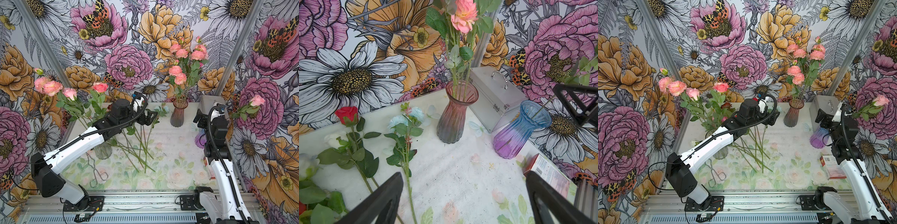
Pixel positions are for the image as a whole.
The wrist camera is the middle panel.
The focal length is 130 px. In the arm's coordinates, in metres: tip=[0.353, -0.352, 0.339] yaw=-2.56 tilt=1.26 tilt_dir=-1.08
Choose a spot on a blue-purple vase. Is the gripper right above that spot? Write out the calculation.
Blue-purple vase: pixel (521, 131)
Going straight down, the gripper lands at: (430, 222)
Gap right in the image ≈ 0.243 m
Gap up in the image ≈ 0.209 m
Image right, in the arm's axes = (cos(yaw), sin(yaw)) = (cos(-2.56), sin(-2.56)) = (-0.836, -0.549)
Image up, in the arm's axes = (-sin(yaw), cos(yaw)) = (0.549, -0.836)
Move = gap right × image right + gap up × image up = 0.243 × (-0.836, -0.549) + 0.209 × (0.549, -0.836) = (-0.088, -0.308) m
New position = tip + move = (0.353, -0.352) + (-0.088, -0.308) = (0.265, -0.660) m
Distance to move = √((-0.088)² + (-0.308)²) = 0.320 m
Lined up (within 0.02 m)? 0.320 ≥ 0.02, so no
